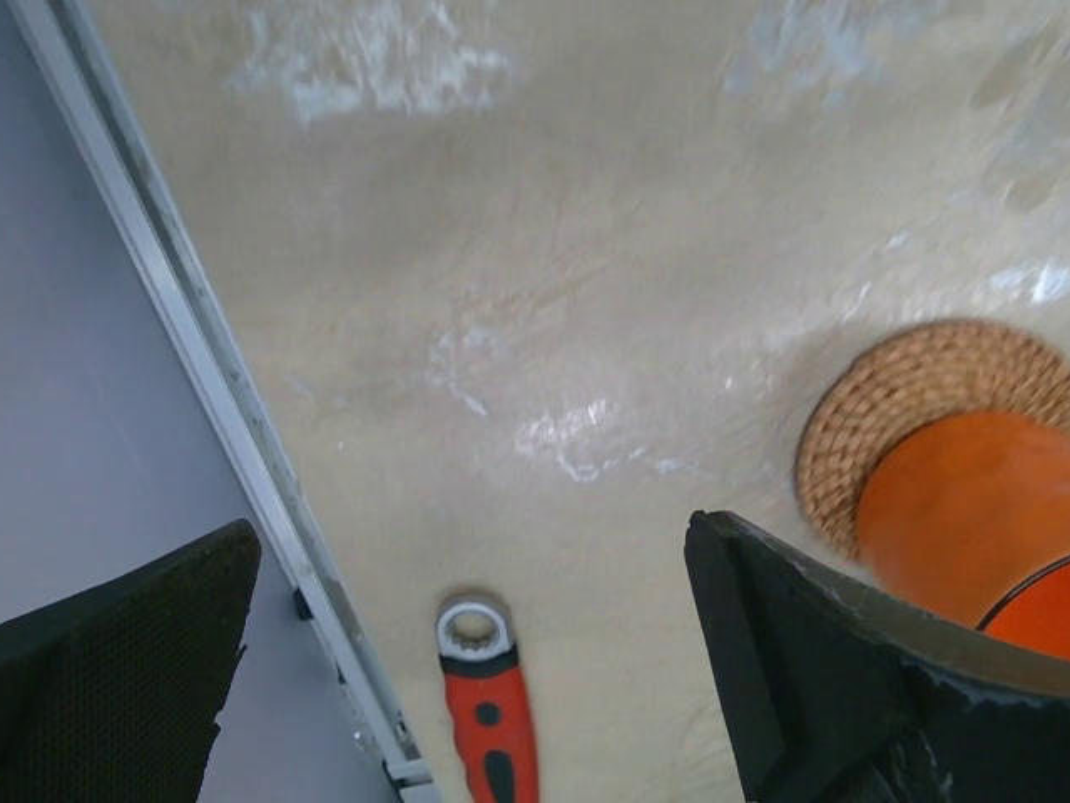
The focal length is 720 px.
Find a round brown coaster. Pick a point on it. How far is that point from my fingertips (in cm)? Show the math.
Where the fingertips would meet: at (484, 530), depth ≈ 14.8 cm
Round brown coaster: at (957, 367), depth ≈ 26.0 cm
Ahead = object depth − fingertip depth = 26.0 − 14.8 = 11.2 cm
Right of the fingertips ≈ 16.6 cm
Down from the fingertips ≈ -4.0 cm
Distance = √(ahead² + right² + down²) = √(11.2² + 16.6² + (-4.0)²) = 20.4 cm
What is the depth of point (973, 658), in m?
0.073
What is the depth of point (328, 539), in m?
0.295
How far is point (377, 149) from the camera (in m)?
0.235
